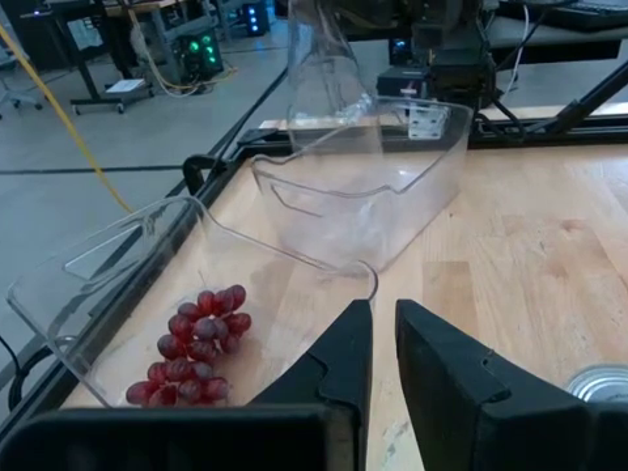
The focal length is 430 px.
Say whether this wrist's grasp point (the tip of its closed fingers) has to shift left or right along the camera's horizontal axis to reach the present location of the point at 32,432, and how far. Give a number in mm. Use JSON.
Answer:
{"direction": "left", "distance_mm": 40}

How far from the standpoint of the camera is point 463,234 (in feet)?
1.578

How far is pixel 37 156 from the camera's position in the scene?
11.794 feet

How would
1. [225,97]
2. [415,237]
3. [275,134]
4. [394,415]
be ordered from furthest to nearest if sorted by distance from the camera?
[225,97]
[275,134]
[415,237]
[394,415]

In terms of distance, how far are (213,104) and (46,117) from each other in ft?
6.243

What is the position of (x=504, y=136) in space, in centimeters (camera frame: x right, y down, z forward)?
(29.6, -15.3, 64.0)

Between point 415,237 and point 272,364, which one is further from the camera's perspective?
point 415,237

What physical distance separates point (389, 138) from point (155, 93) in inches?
181.13

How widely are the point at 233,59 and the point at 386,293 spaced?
17.889 feet

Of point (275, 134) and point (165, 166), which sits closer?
point (275, 134)

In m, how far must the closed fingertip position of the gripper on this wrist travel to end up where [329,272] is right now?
0.353

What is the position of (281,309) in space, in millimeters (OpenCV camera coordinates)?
(-31, 74, 425)

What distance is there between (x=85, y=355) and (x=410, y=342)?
0.400 meters

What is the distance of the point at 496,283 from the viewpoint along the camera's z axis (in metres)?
0.408

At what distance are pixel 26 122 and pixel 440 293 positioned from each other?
5.247 m

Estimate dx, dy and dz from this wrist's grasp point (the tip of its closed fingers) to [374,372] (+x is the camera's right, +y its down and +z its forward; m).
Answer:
(0.033, 0.093, 0.238)

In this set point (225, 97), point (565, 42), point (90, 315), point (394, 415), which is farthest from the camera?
point (225, 97)

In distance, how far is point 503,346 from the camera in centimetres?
34.7

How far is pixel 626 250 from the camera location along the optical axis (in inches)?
16.45

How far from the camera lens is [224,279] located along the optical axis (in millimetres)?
480

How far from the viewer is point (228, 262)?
1.657 ft

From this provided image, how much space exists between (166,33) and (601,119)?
4.679 m

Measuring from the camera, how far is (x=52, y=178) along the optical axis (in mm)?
3182

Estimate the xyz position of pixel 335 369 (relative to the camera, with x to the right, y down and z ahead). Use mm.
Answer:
(4, 22, 68)

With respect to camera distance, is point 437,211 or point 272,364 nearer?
point 272,364

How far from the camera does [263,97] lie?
3866mm

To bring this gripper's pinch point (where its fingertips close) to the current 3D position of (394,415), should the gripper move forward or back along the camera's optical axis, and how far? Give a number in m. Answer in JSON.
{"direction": "forward", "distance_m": 0.202}
